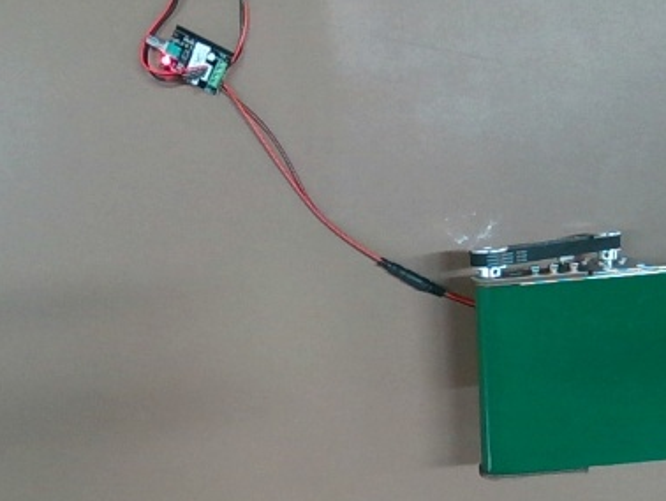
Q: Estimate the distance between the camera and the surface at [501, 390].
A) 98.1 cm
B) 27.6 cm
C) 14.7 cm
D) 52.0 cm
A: D
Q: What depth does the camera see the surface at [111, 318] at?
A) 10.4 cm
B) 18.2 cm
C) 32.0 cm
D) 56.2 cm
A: D
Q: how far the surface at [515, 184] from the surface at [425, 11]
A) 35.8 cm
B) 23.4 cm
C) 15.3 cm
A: C
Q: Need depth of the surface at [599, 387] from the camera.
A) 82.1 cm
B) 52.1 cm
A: B
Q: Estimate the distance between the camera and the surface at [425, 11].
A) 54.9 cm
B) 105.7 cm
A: A
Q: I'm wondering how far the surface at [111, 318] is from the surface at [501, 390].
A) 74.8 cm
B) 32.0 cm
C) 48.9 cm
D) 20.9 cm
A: B
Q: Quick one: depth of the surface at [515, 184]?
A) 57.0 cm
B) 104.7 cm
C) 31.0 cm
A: A
